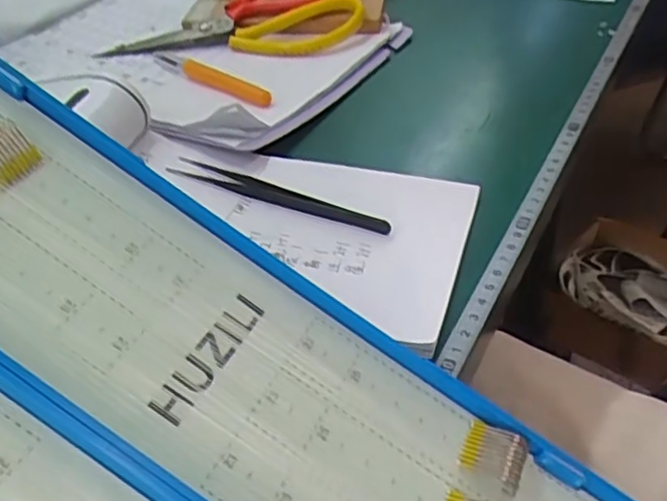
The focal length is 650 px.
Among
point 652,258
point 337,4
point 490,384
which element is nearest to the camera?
point 490,384

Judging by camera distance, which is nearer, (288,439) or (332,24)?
(288,439)

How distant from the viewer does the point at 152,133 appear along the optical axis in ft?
1.261

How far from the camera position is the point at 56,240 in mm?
217

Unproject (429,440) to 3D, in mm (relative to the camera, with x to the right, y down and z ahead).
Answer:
(33, 66, 227)

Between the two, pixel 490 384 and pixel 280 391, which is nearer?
pixel 280 391

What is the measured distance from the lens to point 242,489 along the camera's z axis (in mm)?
193

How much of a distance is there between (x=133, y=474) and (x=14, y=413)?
0.122 feet

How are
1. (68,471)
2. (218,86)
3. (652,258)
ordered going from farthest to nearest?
(652,258) > (218,86) > (68,471)

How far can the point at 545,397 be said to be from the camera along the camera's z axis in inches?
13.67

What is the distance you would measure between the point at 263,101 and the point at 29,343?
260mm

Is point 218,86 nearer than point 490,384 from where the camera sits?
No

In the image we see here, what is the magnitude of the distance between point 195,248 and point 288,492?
3.61 inches

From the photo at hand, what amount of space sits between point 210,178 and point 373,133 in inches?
4.26

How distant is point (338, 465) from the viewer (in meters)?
0.209

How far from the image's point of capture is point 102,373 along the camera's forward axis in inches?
7.74

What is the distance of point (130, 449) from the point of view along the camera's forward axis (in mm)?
187

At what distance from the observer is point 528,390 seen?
349 millimetres

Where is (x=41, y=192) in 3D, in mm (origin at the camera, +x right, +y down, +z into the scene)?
(-101, -20, 226)

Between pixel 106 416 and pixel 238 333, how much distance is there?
0.167ft

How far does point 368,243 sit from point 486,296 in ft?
0.200

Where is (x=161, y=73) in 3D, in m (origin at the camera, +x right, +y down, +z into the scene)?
(-0.126, -0.129, 0.476)

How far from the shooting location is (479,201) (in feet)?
1.097
